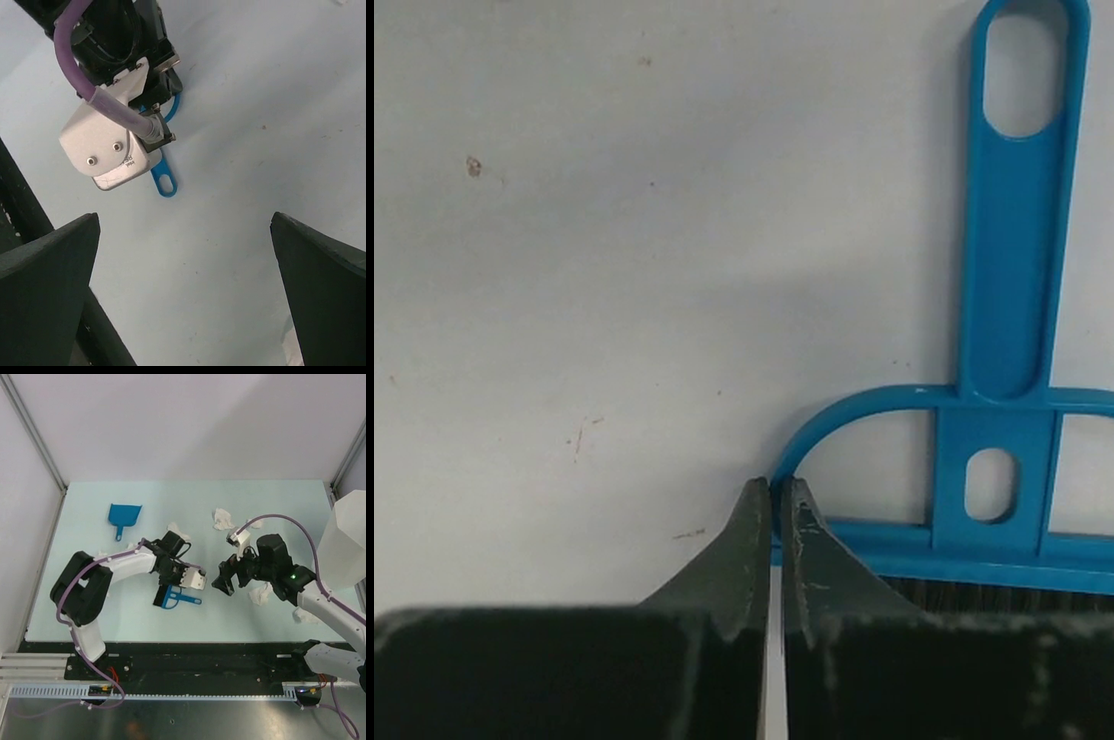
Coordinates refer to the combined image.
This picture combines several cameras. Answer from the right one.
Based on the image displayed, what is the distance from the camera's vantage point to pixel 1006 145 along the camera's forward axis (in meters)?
0.106

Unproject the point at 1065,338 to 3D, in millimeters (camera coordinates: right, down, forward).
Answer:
(68, -7, 122)

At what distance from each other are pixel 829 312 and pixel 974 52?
5.7cm

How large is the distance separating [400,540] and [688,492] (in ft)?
0.365

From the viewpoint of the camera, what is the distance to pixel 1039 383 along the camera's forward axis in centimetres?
12.1

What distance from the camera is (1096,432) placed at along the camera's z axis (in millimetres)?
129

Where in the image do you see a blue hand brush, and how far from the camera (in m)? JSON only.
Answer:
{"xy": [1014, 465], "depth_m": 0.135}

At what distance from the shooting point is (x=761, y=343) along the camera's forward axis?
0.141 m

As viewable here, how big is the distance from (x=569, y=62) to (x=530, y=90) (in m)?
0.011

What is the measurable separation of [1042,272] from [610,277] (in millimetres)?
94

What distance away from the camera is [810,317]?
13.5 centimetres

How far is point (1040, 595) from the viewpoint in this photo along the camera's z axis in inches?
1.29

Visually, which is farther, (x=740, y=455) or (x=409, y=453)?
(x=409, y=453)

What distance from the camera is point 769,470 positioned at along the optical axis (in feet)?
0.392

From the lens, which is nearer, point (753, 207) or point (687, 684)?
point (687, 684)

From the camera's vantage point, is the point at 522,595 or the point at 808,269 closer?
the point at 522,595

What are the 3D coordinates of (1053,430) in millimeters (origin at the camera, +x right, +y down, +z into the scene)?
(68, 13, 127)

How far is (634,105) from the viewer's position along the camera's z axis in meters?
0.125
